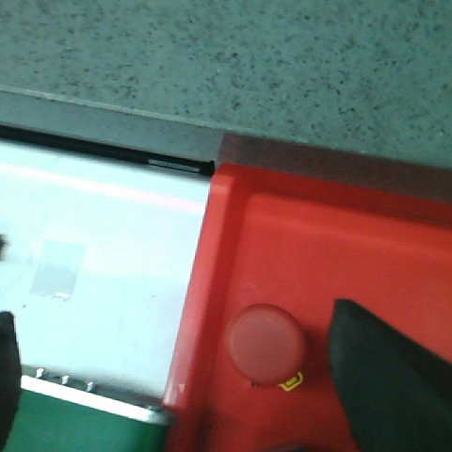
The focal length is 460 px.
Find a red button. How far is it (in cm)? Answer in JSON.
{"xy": [265, 338], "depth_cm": 21.9}
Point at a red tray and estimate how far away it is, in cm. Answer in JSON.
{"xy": [297, 244], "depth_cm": 30.8}
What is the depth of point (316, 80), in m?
0.24
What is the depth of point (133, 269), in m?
0.32
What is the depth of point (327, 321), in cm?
29.1
